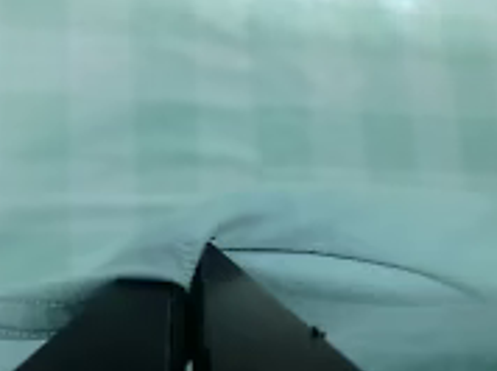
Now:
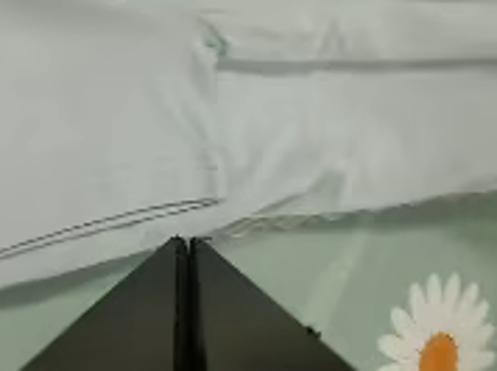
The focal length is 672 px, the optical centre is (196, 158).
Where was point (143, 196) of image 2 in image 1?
out of view
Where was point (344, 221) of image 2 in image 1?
out of view
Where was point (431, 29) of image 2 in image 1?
out of view
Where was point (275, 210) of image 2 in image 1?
out of view
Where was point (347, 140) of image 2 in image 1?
out of view
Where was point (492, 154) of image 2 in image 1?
out of view
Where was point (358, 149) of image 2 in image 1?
out of view
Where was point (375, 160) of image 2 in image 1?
out of view
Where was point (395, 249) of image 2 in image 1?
out of view
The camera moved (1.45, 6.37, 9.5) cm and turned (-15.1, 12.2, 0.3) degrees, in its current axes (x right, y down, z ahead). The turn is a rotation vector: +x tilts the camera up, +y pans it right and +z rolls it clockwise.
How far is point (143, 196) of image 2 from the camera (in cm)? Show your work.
Same point in image 1: out of view, so can't triangulate
Depth ≈ 33.1 cm
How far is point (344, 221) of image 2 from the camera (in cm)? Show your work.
Same point in image 1: out of view, so can't triangulate
Depth ≈ 40.0 cm
